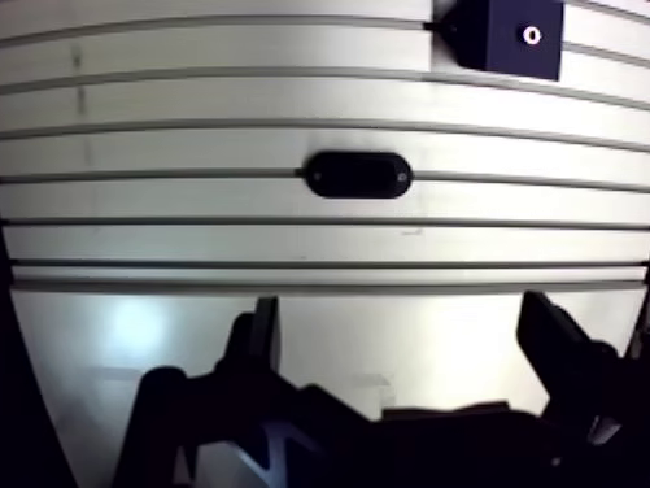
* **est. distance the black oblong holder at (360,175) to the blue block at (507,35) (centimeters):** 19.2
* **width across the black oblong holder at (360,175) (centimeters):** 4.5
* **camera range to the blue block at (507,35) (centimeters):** 36.9
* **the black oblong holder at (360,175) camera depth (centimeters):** 47.3
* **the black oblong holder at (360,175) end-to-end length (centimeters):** 11.2
